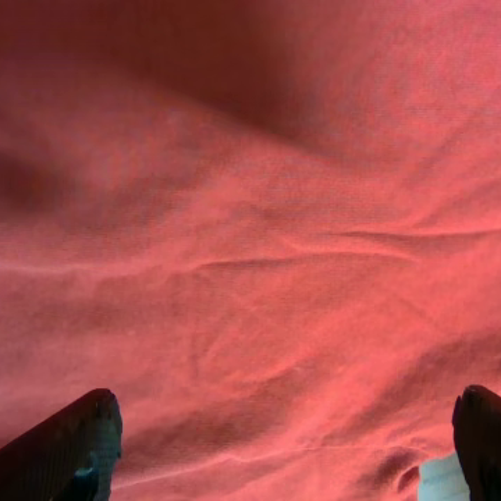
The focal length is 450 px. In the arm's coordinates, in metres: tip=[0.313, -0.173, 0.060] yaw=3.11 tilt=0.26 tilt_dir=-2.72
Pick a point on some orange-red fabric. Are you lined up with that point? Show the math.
Orange-red fabric: at (277, 215)
Going straight down, the gripper lands at: (239, 280)
Error right in the picture ≈ 0.014 m
Error up in the picture ≈ 0.023 m
Picture right, in the arm's axes = (cos(yaw), sin(yaw)) = (cos(3.11), sin(3.11)) = (-1.000, 0.032)
Picture up, in the arm's axes = (-sin(yaw), cos(yaw)) = (-0.032, -1.000)
Move = error right · picture right + error up · picture up = 0.014 · (-1.000, 0.032) + 0.023 · (-0.032, -1.000) = (-0.015, -0.023) m
Goal = tip + move = (0.313, -0.173) + (-0.015, -0.023) = (0.298, -0.196) m
Distance to move = √((-0.015)² + (-0.023)²) = 0.027 m
Lined up (within 0.02 m)? 0.027 ≥ 0.02, so no
